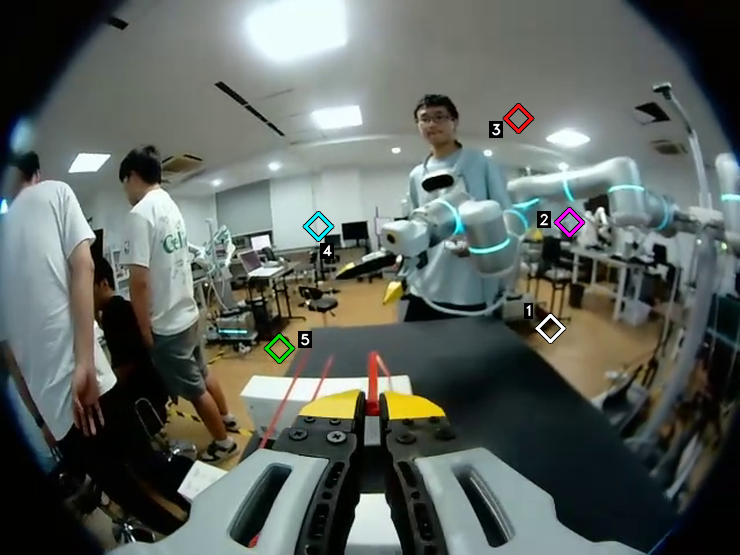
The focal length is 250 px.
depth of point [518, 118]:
2.36m
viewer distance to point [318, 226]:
4.80m
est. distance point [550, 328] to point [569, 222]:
3.53m
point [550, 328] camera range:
2.19m
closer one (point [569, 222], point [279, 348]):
point [279, 348]
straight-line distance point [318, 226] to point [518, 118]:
4.12m
